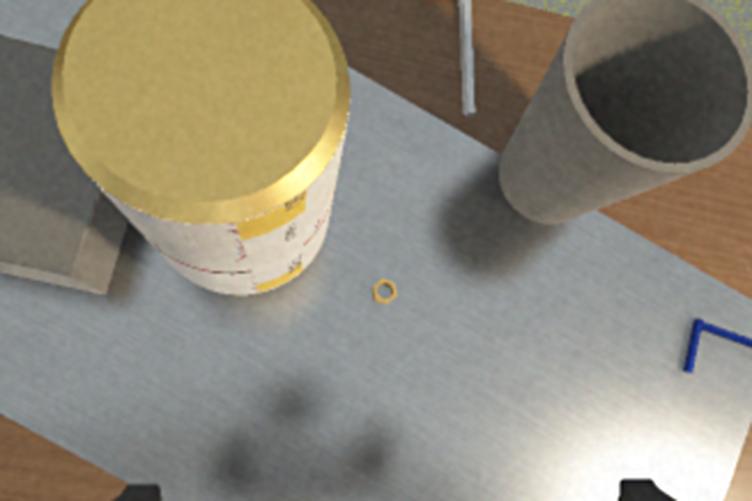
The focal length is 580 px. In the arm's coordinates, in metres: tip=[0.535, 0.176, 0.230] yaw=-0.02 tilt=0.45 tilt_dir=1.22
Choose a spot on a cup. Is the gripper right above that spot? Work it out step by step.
Cup: pixel (638, 95)
Going straight down, the gripper lands at: (336, 442)
Offset right in the image ~ 0.119 m
Offset up in the image ~ 0.135 m
Image right, in the arm's axes = (cos(yaw), sin(yaw)) = (cos(-0.02), sin(-0.02)) = (1.000, -0.020)
Image up, in the arm's axes = (-sin(yaw), cos(yaw)) = (0.020, 1.000)
Move = offset right * image right + offset up * image up = 0.119 * (1.000, -0.020) + 0.135 * (0.020, 1.000) = (0.122, 0.133) m
New position = tip + move = (0.535, 0.176) + (0.122, 0.133) = (0.657, 0.309) m
Distance to move = sqrt(0.122**2 + 0.133**2) = 0.180 m
Lined up (within 0.02 m)? 0.180 >= 0.02, so no
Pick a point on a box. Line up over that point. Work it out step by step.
Box: pixel (12, 178)
Going straight down, the gripper lands at: (336, 442)
Offset right in the image ~ -0.116 m
Offset up in the image ~ 0.096 m
Image right, in the arm's axes = (cos(yaw), sin(yaw)) = (cos(-0.02), sin(-0.02)) = (1.000, -0.020)
Image up, in the arm's axes = (-sin(yaw), cos(yaw)) = (0.020, 1.000)
Move = offset right * image right + offset up * image up = -0.116 * (1.000, -0.020) + 0.096 * (0.020, 1.000) = (-0.114, 0.098) m
New position = tip + move = (0.535, 0.176) + (-0.114, 0.098) = (0.421, 0.274) m
Distance to move = sqrt((-0.114)**2 + 0.098**2) = 0.150 m
Lined up before moving (within 0.02 m)? 0.150 >= 0.02, so no
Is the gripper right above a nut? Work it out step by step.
Nut: pixel (389, 286)
Going straight down, the gripper lands at: (336, 442)
Offset right in the image ~ 0.024 m
Offset up in the image ~ 0.064 m
Image right, in the arm's axes = (cos(yaw), sin(yaw)) = (cos(-0.02), sin(-0.02)) = (1.000, -0.020)
Image up, in the arm's axes = (-sin(yaw), cos(yaw)) = (0.020, 1.000)
Move = offset right * image right + offset up * image up = 0.024 * (1.000, -0.020) + 0.064 * (0.020, 1.000) = (0.025, 0.064) m
New position = tip + move = (0.535, 0.176) + (0.025, 0.064) = (0.560, 0.240) m
Distance to move = sqrt(0.025**2 + 0.064**2) = 0.069 m
Lined up (within 0.02 m)? 0.069 >= 0.02, so no
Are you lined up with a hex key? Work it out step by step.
Hex key: pixel (741, 341)
Going straight down, the gripper lands at: (336, 442)
Offset right in the image ~ 0.187 m
Offset up in the image ~ 0.041 m
Image right, in the arm's axes = (cos(yaw), sin(yaw)) = (cos(-0.02), sin(-0.02)) = (1.000, -0.020)
Image up, in the arm's axes = (-sin(yaw), cos(yaw)) = (0.020, 1.000)
Move = offset right * image right + offset up * image up = 0.187 * (1.000, -0.020) + 0.041 * (0.020, 1.000) = (0.188, 0.037) m
New position = tip + move = (0.535, 0.176) + (0.188, 0.037) = (0.723, 0.213) m
Distance to move = sqrt(0.188**2 + 0.037**2) = 0.192 m
Lined up (within 0.02 m)? 0.192 >= 0.02, so no
